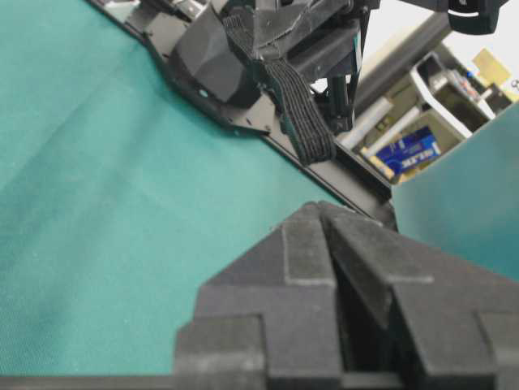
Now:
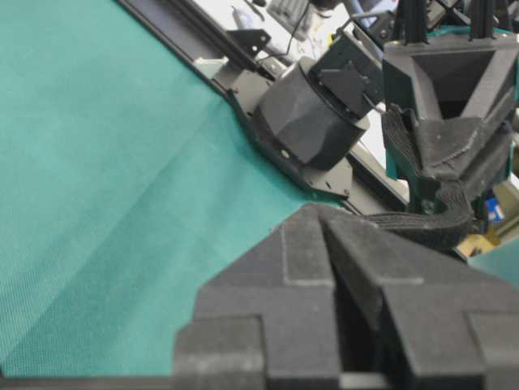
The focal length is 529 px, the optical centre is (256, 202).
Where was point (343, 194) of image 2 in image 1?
[264, 130]
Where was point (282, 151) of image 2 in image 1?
[200, 91]
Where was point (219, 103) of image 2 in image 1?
[134, 46]
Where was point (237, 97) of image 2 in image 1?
[152, 39]
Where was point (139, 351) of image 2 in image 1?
[56, 275]
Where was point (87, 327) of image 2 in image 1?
[1, 255]
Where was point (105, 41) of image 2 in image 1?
out of view
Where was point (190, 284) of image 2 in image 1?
[107, 216]
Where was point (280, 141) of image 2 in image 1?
[197, 81]
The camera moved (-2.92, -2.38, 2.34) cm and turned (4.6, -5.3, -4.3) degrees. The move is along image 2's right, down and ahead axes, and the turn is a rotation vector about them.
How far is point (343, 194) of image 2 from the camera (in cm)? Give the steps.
Match in image 1: (264, 130)
Lens distortion: small
Corrected for the turn = (264, 130) rotated by (-4.6, 5.3, 4.3) degrees = (317, 175)
Disparity in x = 317 − 343 = -26 px
Pixels from centre = 317 − 256 = 61 px
Depth = (focal length × move right − pixels from centre × move ahead) ÷ disparity = (529 × (-2.92) − 61 × 2.34) ÷ (-26) = (-1544.68 − 142.74) ÷ (-26) = -1687.42 ÷ (-26) = 64.9 cm
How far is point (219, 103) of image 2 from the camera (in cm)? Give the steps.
Match in image 1: (134, 46)
Lens distortion: small
Corrected for the turn = (134, 46) rotated by (-4.6, 5.3, 4.3) degrees = (196, 87)
Disparity in x = 196 − 219 = -23 px
Pixels from centre = 196 − 256 = -60 px
Depth = (focal length × move right − pixels from centre × move ahead) ÷ disparity = (529 × (-2.92) − (-60) × 2.34) ÷ (-23) = (-1544.68 − (-140.4)) ÷ (-23) = -1404.28 ÷ (-23) = 61.1 cm
